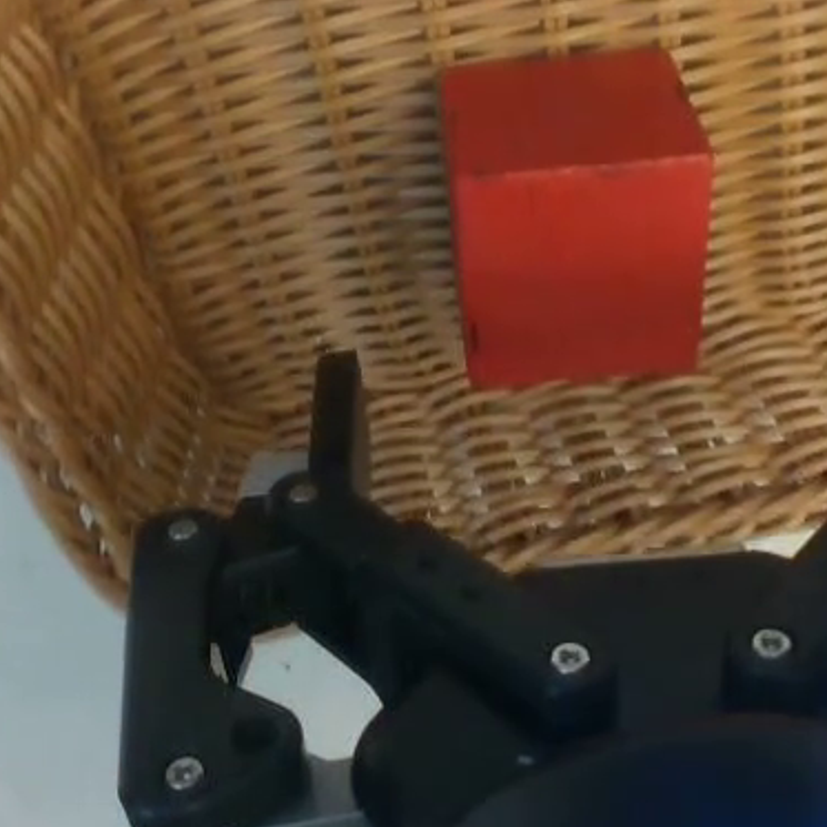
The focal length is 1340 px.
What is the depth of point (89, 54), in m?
0.291
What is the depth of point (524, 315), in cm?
27.5
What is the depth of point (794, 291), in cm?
33.8
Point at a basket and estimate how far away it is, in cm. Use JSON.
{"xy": [154, 196], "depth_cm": 31.1}
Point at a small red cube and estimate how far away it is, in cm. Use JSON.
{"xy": [577, 154], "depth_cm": 25.9}
